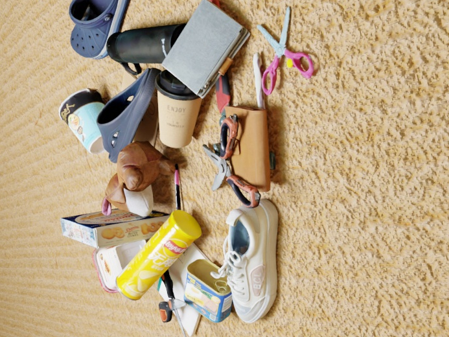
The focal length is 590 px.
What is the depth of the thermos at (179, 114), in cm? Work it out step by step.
Edges: (168, 71), (173, 148)
Actual size parallel to the image plane ≈ 13.9 cm
Apparent size = √((173 - 168)² + (148 - 71)²) = 77 px
Depth = focal length × actual size / apparent size = 590 × 13.9 / 77 = 106.5 cm
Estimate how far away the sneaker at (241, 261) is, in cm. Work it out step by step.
Edges: (245, 206), (244, 321)
Actual size parallel to the image plane ≈ 19.8 cm
Apparent size = √((245 - 244)² + (321 - 206)²) = 115 px
Depth = focal length × actual size / apparent size = 590 × 19.8 / 115 = 101.6 cm
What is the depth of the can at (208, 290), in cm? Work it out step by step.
Edges: (209, 261), (210, 320)
Actual size parallel to the image plane ≈ 11.4 cm
Apparent size = √((210 - 209)² + (320 - 261)²) = 59 px
Depth = focal length × actual size / apparent size = 590 × 11.4 / 59 = 114.0 cm
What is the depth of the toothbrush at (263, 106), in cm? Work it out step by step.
Edges: (254, 53), (272, 170)
Actual size parallel to the image plane ≈ 18.6 cm
Apparent size = √((272 - 254)² + (170 - 53)²) = 118 px
Depth = focal length × actual size / apparent size = 590 × 18.6 / 118 = 93.0 cm
